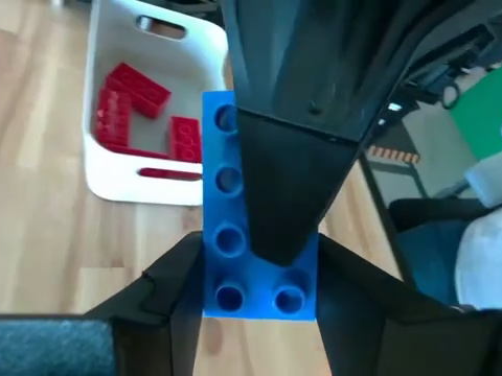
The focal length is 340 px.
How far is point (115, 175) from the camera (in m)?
0.269
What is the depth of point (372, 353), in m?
0.064
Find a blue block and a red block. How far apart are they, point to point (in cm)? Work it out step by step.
Blue block: pixel (253, 288), depth: about 9.4 cm
Red block: pixel (128, 81), depth: about 36.0 cm
Gap in the image plane: about 18.3 cm
Depth gap = 36.0 - 9.4 = 26.6 cm
Distance = sqrt(gap in the image plane^2 + depth gap^2) = sqrt(18.3^2 + 26.6^2) = 32.3 cm
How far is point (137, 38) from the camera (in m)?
0.389
